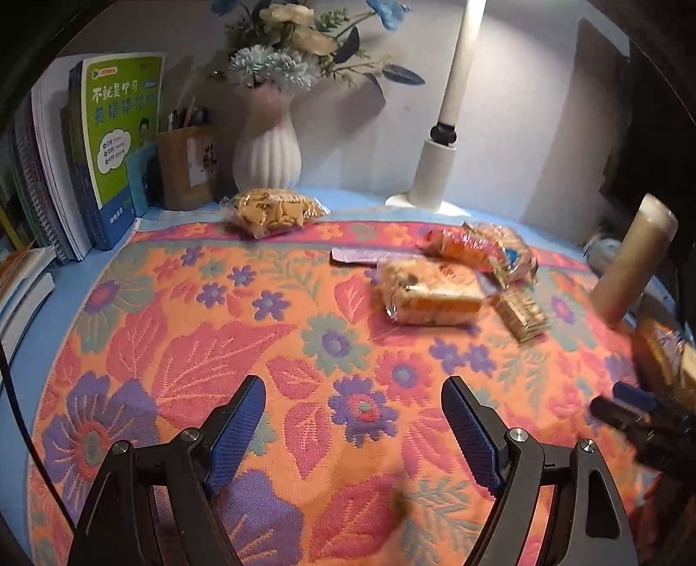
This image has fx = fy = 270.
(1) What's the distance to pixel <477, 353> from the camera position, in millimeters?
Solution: 193 mm.
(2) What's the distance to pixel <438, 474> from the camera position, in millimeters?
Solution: 125 mm.
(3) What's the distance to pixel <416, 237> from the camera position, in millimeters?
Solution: 285 mm.
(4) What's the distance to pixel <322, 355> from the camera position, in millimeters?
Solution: 175 mm.
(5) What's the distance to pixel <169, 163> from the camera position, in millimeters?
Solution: 267 mm.
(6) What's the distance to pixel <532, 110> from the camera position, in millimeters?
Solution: 291 mm.
